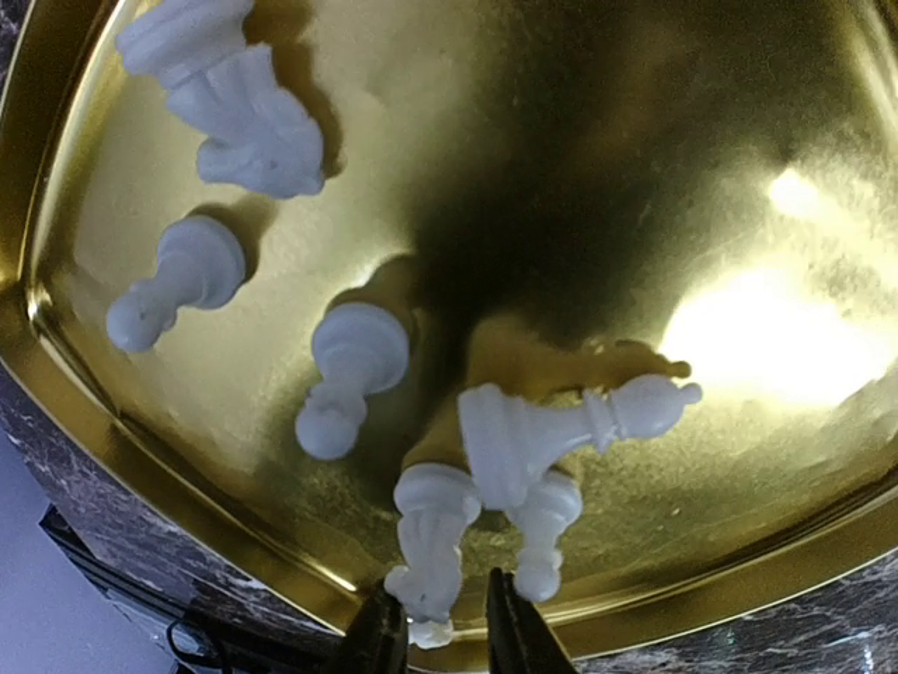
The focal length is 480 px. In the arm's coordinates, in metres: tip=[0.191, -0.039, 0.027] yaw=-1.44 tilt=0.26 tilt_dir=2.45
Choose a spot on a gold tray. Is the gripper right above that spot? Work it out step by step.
Gold tray: at (84, 410)
Where the gripper would land: (460, 533)
Offset right in the picture ~ -0.098 m
Offset up in the picture ~ 0.027 m
Picture right, in the arm's axes = (cos(yaw), sin(yaw)) = (cos(-1.44), sin(-1.44)) = (0.130, -0.991)
Picture up, in the arm's axes = (-sin(yaw), cos(yaw)) = (0.991, 0.130)
Move = offset right * picture right + offset up * picture up = -0.098 * (0.130, -0.991) + 0.027 * (0.991, 0.130) = (0.014, 0.101) m
New position = tip + move = (0.191, -0.039) + (0.014, 0.101) = (0.205, 0.062) m
Length of the move = sqrt(0.014**2 + 0.101**2) = 0.102 m
Lined up (within 0.02 m)? 0.102 >= 0.02, so no
